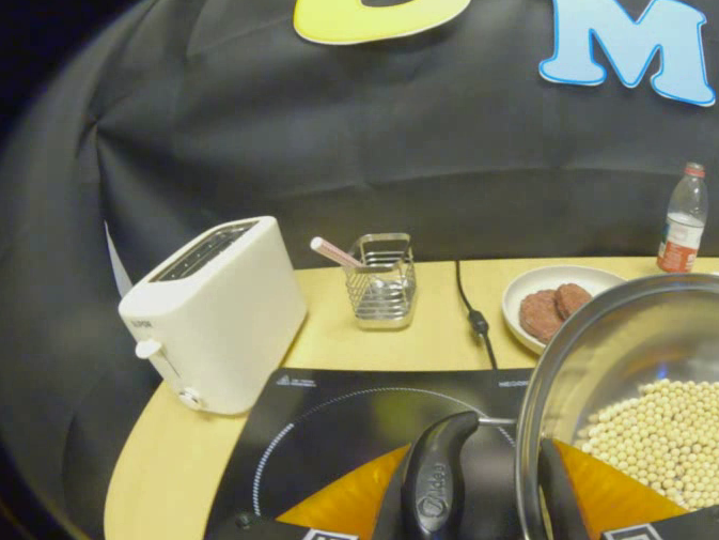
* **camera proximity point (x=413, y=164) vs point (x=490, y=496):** point (x=490, y=496)
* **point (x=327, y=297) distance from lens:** 57.5 centimetres
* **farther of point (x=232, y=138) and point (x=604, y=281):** point (x=232, y=138)
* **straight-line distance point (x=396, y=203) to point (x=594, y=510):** 55.7 centimetres
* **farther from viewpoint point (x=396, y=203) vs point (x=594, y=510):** point (x=396, y=203)
